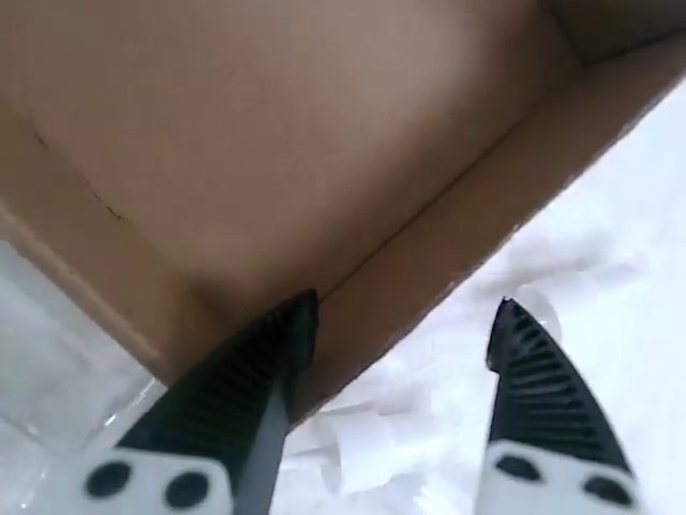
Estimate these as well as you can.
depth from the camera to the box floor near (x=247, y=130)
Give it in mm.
~153 mm
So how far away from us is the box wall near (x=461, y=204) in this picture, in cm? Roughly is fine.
~15 cm
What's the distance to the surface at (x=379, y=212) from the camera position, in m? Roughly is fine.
~0.16 m
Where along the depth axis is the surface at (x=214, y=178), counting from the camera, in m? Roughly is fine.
~0.15 m
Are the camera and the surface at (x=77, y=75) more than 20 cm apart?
no
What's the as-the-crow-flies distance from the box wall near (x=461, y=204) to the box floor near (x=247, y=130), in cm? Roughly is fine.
~7 cm
